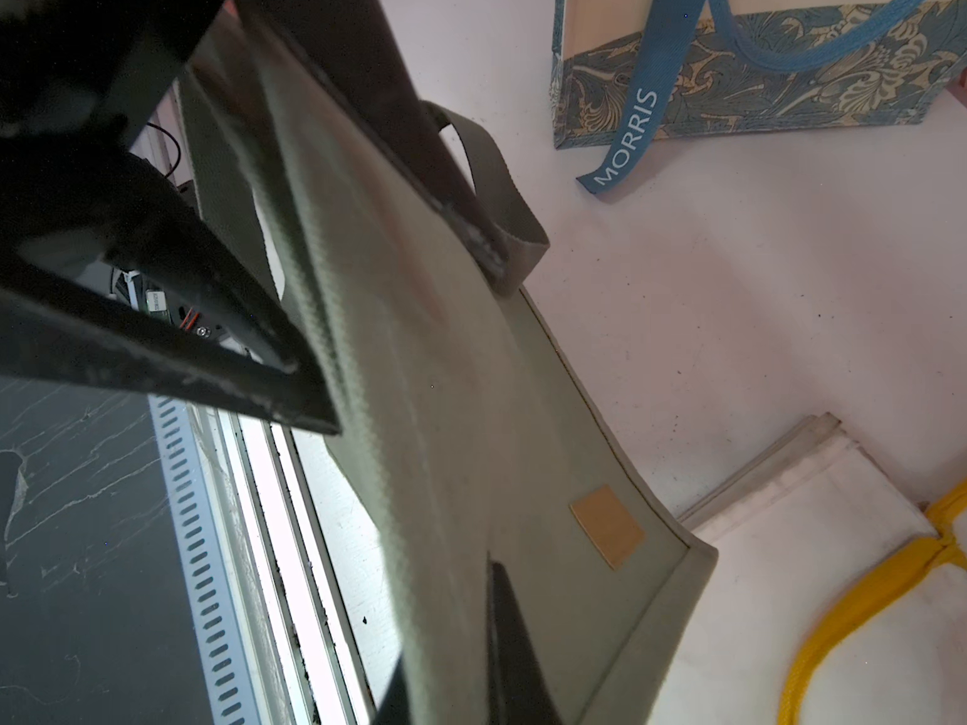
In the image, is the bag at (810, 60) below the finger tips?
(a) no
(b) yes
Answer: a
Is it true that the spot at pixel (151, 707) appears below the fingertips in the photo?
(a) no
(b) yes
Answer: b
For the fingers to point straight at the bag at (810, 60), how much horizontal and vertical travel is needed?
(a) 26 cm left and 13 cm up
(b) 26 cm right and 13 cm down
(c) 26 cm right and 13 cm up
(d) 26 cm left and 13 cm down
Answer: c
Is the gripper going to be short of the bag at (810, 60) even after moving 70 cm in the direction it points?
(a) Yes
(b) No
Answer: b
